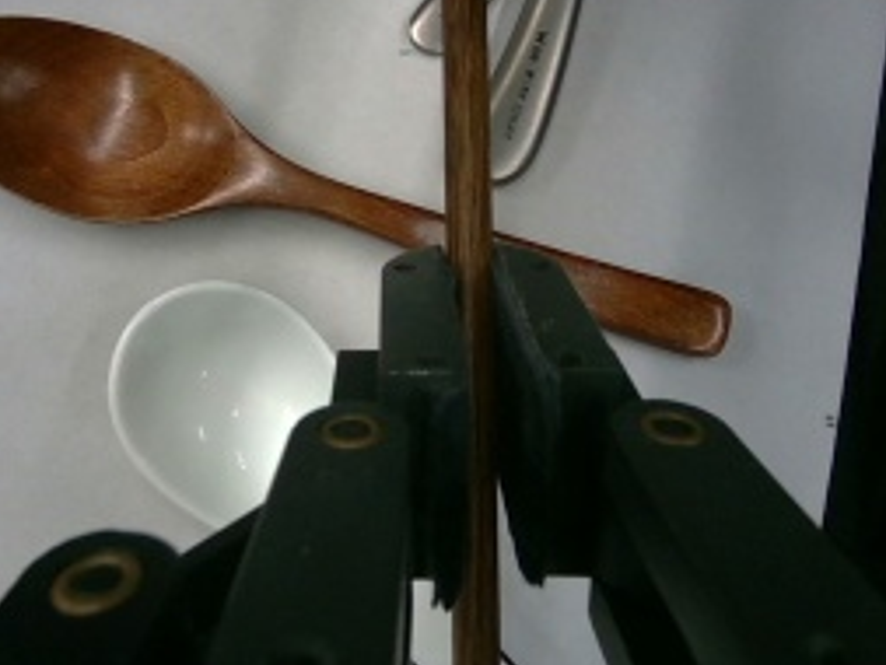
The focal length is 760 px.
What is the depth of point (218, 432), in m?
0.150
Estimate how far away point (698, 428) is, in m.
0.071
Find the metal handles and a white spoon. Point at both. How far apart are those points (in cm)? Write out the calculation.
Metal handles: pixel (537, 29), depth ≈ 18.7 cm
White spoon: pixel (211, 393), depth ≈ 15.0 cm
Gap across the image ≈ 10.9 cm
Depth gap = 18.7 − 15.0 = 3.7 cm
Distance = √(gap across the image² + depth gap²) = √(10.9² + 3.7²) = 11.5 cm
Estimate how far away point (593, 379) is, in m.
0.076
